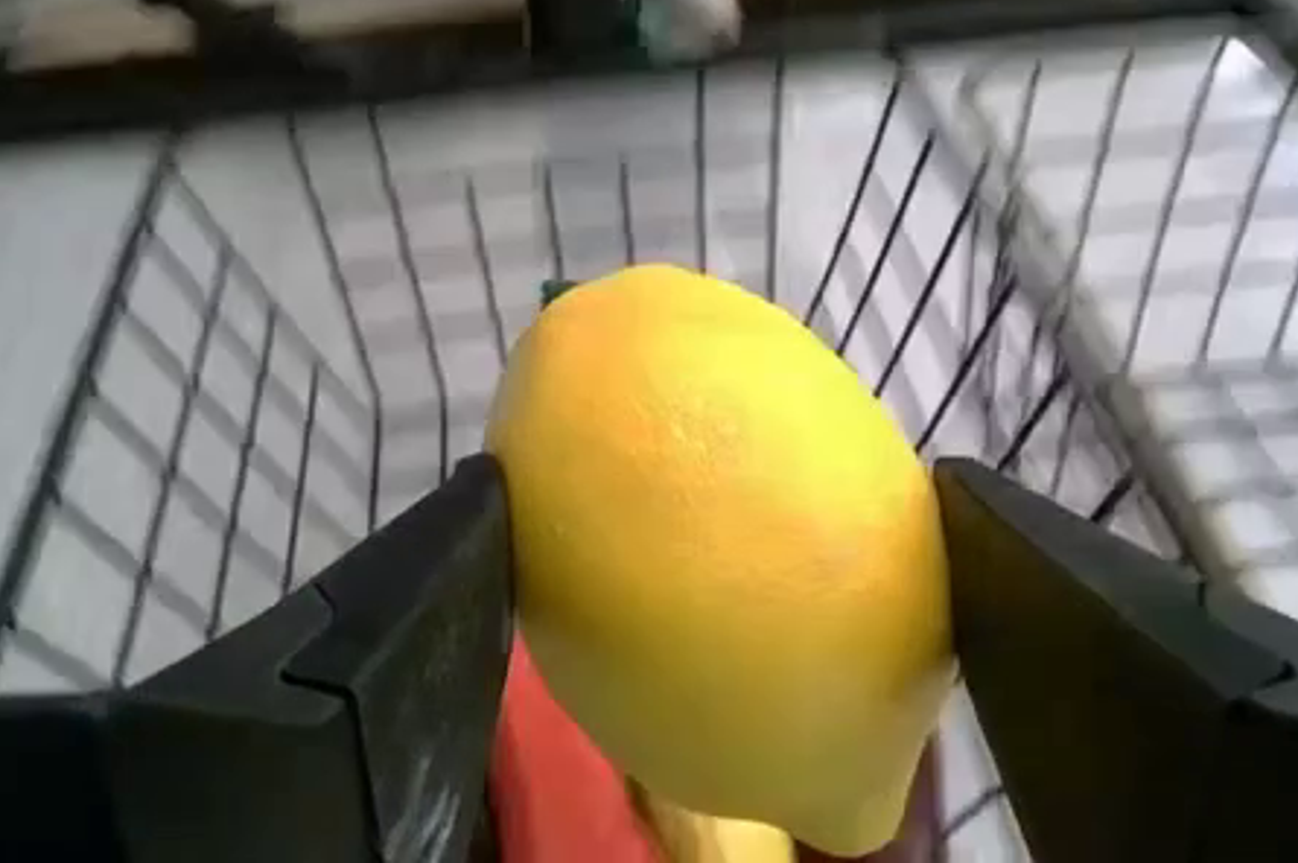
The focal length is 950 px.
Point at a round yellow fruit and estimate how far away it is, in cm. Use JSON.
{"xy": [730, 567], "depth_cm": 9.1}
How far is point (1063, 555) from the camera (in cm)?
7.9
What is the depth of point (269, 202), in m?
0.48
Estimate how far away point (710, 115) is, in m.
0.51
